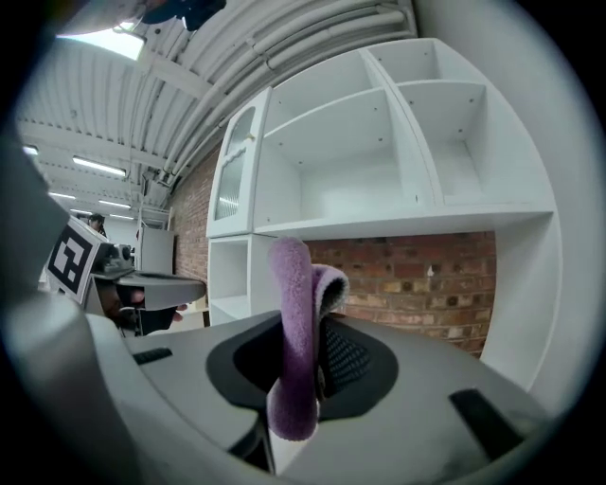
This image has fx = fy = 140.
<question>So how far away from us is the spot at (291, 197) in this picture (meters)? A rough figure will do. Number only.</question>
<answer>0.55</answer>
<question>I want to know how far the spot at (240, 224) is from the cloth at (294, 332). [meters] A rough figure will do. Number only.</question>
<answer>0.36</answer>
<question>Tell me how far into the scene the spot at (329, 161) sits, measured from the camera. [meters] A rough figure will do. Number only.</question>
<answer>0.54</answer>
